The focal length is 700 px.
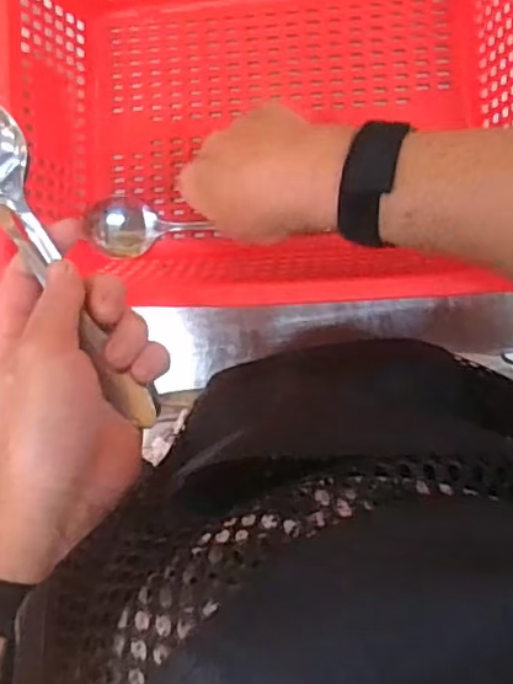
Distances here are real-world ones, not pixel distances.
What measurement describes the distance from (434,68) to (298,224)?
20.2 cm

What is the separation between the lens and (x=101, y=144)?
510 mm

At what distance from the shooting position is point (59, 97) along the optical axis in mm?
464

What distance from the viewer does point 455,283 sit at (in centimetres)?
37.0

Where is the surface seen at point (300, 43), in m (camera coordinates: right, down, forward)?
(0.032, -0.218, 0.483)

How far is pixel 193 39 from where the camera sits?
1.641 feet

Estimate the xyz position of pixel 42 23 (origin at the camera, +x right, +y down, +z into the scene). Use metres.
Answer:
(-0.145, -0.217, 0.446)

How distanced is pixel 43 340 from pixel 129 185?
0.787 ft

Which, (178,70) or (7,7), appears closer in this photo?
(7,7)

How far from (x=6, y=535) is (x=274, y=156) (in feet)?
0.72

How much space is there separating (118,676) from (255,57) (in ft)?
1.39

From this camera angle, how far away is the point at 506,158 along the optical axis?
0.30 metres

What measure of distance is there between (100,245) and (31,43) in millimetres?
141

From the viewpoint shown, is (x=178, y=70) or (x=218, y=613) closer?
(x=218, y=613)

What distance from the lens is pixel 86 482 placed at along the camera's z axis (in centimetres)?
30.6

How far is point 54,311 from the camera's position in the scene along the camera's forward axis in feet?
1.03

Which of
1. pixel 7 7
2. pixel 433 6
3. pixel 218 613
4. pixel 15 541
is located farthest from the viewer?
pixel 433 6

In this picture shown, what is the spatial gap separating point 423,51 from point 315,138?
181 millimetres

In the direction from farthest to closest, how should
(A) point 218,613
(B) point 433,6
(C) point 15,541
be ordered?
(B) point 433,6 > (C) point 15,541 > (A) point 218,613

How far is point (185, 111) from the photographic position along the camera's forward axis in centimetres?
50.3

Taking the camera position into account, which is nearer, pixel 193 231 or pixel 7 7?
pixel 7 7

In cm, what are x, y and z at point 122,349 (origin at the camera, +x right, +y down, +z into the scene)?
(-6.5, 0.2, 34.0)

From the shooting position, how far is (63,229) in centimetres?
35.4
